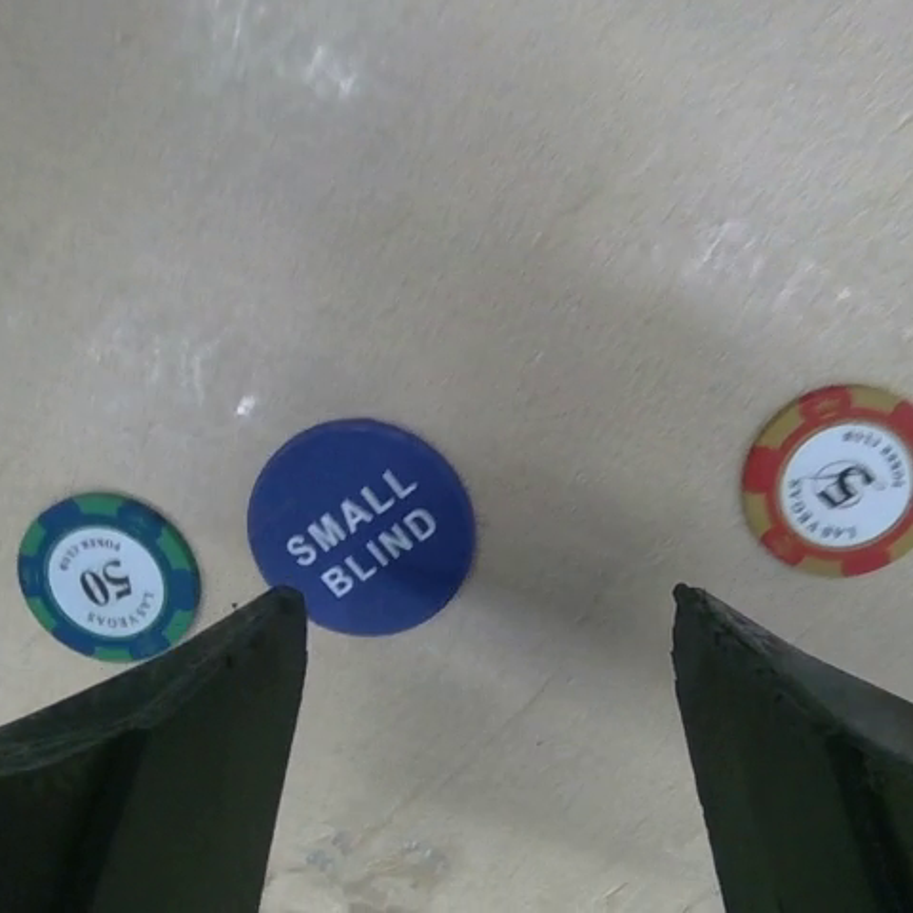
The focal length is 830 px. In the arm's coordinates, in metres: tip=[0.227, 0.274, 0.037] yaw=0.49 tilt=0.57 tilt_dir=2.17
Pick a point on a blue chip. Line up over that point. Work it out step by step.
Blue chip: at (362, 527)
Going straight down, the gripper lands at: (498, 558)
Gap right in the image: about -0.028 m
Gap up in the image: about 0.008 m
Image right, in the arm's axes = (cos(yaw), sin(yaw)) = (cos(0.49), sin(0.49)) = (0.882, 0.471)
Image up, in the arm's axes = (-sin(yaw), cos(yaw)) = (-0.471, 0.882)
Move = gap right * image right + gap up * image up = -0.028 * (0.882, 0.471) + 0.008 * (-0.471, 0.882) = (-0.028, -0.006) m
Goal = tip + move = (0.227, 0.274) + (-0.028, -0.006) = (0.199, 0.268) m
Length of the move = sqrt((-0.028)^2 + (-0.006)^2) = 0.029 m
Lined up already (within 0.02 m)? 0.029 >= 0.02, so no
